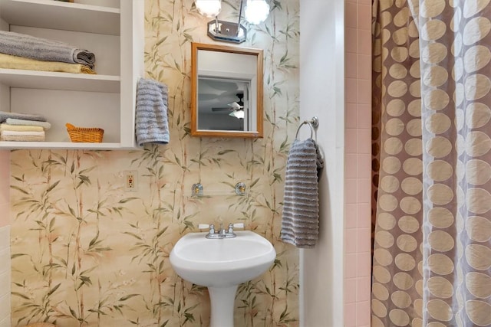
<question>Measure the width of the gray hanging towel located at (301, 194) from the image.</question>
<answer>0.15 m</answer>
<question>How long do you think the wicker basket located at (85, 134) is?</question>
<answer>0.16 m</answer>
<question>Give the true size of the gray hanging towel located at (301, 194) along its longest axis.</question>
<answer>0.49 m</answer>
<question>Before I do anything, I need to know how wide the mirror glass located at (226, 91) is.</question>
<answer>0.36 m</answer>
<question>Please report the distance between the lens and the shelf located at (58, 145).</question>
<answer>1.26 m</answer>
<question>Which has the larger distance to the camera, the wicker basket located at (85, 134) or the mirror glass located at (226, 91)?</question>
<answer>the mirror glass</answer>
